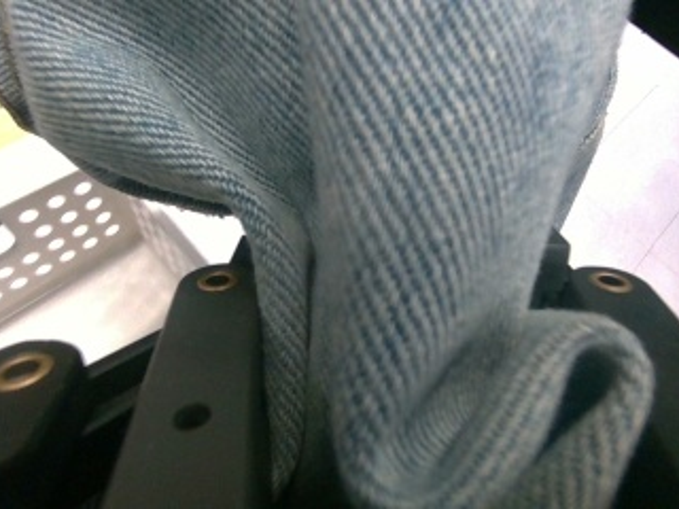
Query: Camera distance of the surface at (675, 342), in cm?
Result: About 6.6 centimetres.
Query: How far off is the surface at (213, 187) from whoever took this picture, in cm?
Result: Estimated at 7.6 centimetres.
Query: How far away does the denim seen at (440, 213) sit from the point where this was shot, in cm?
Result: The denim seen at (440, 213) sits about 5.6 centimetres away.
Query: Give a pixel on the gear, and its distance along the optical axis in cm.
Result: This photo doesn't show any gear.
